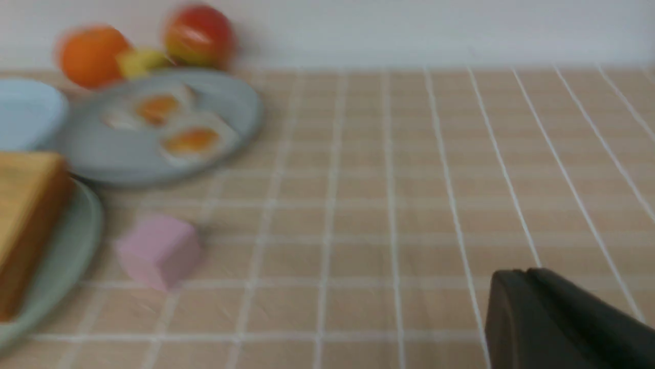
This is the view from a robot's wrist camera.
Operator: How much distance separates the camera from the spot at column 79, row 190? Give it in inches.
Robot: 14.0
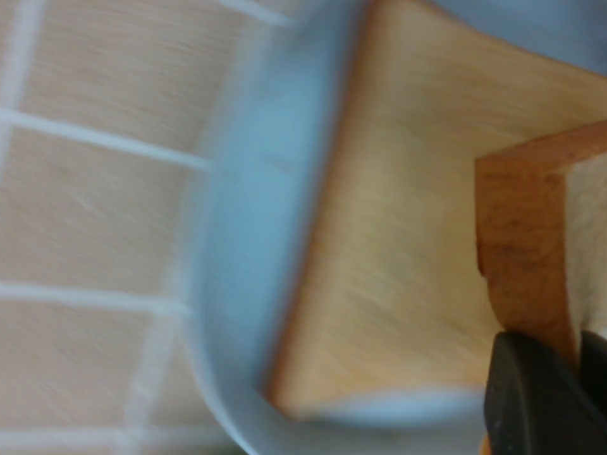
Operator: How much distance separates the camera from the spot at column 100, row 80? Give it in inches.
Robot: 5.3
